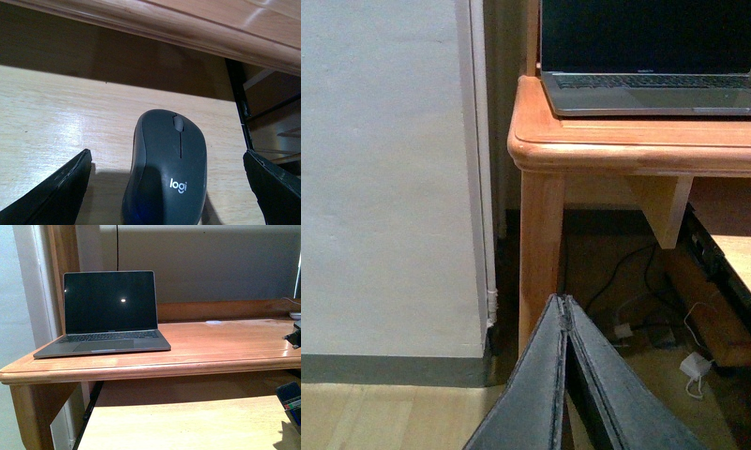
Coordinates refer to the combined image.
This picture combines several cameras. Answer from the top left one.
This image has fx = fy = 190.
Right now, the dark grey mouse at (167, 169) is 0.015 m from the gripper tips.
